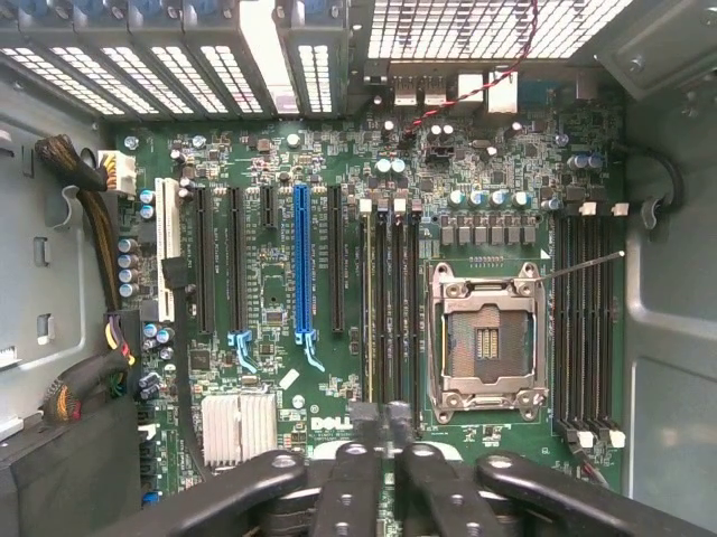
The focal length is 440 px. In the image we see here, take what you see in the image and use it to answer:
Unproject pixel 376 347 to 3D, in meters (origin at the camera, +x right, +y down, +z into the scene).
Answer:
(0.012, 0.047, 0.280)

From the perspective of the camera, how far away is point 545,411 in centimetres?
28.8

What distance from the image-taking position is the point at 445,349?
0.923 feet

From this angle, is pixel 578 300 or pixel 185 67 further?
pixel 578 300

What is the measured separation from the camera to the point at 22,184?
0.673ft

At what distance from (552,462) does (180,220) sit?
0.946ft

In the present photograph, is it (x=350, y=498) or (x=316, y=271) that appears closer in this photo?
(x=350, y=498)

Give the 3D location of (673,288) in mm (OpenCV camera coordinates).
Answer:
(183, 8, 252)

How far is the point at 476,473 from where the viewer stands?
9.8cm

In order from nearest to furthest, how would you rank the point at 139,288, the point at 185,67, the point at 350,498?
1. the point at 350,498
2. the point at 185,67
3. the point at 139,288

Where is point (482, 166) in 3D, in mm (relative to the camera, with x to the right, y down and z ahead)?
(80, -69, 281)

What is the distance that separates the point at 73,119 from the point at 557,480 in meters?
0.283

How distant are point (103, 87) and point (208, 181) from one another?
7.6cm

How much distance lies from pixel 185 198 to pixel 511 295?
0.697 ft

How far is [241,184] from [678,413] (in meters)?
0.289

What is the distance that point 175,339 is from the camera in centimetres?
26.7

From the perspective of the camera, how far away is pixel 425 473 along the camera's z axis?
9.6 cm

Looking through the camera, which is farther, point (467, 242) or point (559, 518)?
point (467, 242)

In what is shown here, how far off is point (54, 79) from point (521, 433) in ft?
1.083

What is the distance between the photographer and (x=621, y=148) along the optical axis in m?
0.266

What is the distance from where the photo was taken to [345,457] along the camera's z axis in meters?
0.104

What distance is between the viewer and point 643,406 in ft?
0.894

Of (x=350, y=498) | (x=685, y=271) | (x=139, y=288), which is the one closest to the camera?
(x=350, y=498)
